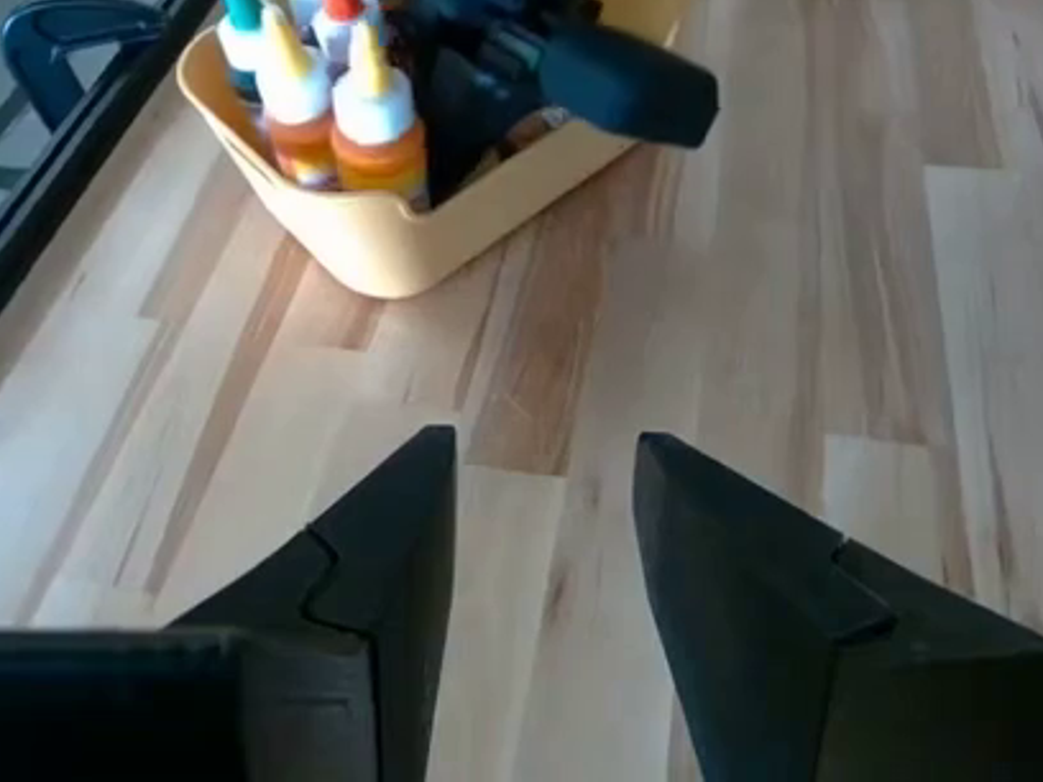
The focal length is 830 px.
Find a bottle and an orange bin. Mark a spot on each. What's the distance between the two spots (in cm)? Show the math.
Bottle: at (382, 154), depth ≈ 29.8 cm
Orange bin: at (387, 246), depth ≈ 32.2 cm
Gap in the image plane ≈ 3.1 cm
Depth gap = 32.2 − 29.8 = 2.4 cm
Straight-line distance = √(gap in the image plane² + depth gap²) = √(3.1² + 2.4²) = 3.9 cm
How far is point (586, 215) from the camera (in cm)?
37.7
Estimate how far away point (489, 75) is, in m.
0.307
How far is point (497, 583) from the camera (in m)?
0.279
